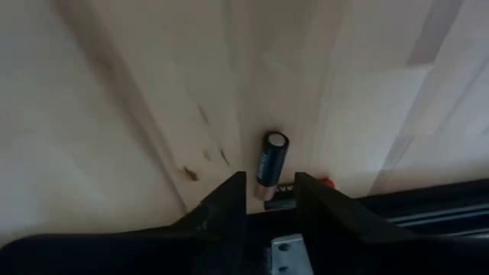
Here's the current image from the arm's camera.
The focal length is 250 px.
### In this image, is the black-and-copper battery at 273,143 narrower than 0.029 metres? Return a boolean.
true

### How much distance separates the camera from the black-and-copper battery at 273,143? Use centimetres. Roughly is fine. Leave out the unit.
13

